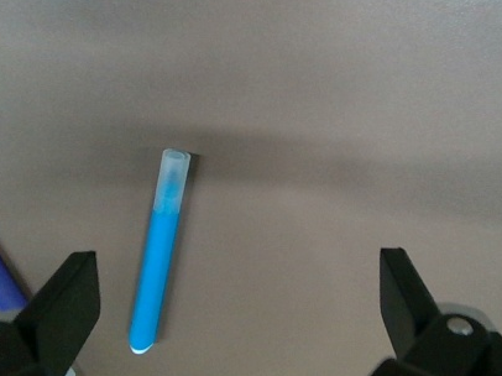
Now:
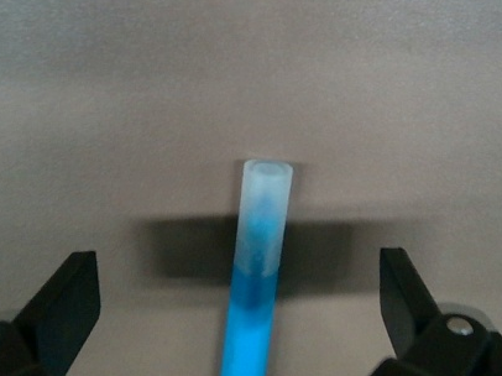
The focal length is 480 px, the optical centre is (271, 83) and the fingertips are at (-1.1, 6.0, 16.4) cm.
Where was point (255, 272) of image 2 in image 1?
[164, 212]
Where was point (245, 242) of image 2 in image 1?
[159, 194]
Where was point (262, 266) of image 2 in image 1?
[170, 208]
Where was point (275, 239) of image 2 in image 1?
[177, 193]
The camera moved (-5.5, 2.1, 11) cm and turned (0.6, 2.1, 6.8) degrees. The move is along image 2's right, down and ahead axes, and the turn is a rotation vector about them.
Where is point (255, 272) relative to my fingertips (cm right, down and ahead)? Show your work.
Match in image 1: (164, 212)
Lens distortion: small
Corrected for the turn = (164, 212) rotated by (-0.6, -2.1, -6.8) degrees = (162, 231)
Shift in x = 162 − 255 = -93 px
Pixels from centre = 162 − 271 = -109 px
Depth = (focal length × move right − pixels from centre × move ahead) / shift = (480 × (-5.5) − (-109) × 11) / (-93) = (-2640 − (-1199)) / (-93) = -1441 / (-93) = 15.5 cm
Right of the camera = (x − centre x) × depth / focal length = (255 − 271) × 15.5 / 480 = -0.5 cm
Down from the camera = (y − centre y) × depth / focal length = (272 − 83) × 15.5 / 480 = 6.1 cm
From the fingertips = (right, down, depth) − fingertips = (-0.5, 6.1, 15.5) − (-1.1, 6.0, 16.4) = (0.6, 0.1, -0.9) cm
Would closing now pinch that exact spot? yes
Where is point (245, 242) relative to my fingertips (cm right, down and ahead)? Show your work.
Match in image 1: (159, 194)
Lens distortion: small
Corrected for the turn = (159, 194) rotated by (-0.6, -2.1, -6.8) degrees = (154, 214)
Shift in x = 154 − 245 = -91 px
Pixels from centre = 154 − 271 = -117 px
Depth = (focal length × move right − pixels from centre × move ahead) / shift = (480 × (-5.5) − (-117) × 11) / (-91) = (-2640 − (-1287)) / (-91) = -1353 / (-91) = 14.9 cm
Right of the camera = (x − centre x) × depth / focal length = (245 − 271) × 14.9 / 480 = -0.8 cm
Down from the camera = (y − centre y) × depth / focal length = (242 − 83) × 14.9 / 480 = 4.9 cm
From the fingertips = (right, down, depth) − fingertips = (-0.8, 4.9, 14.9) − (-1.1, 6.0, 16.4) = (0.3, -1.1, -1.5) cm
Would closing now pinch that exact spot? maybe
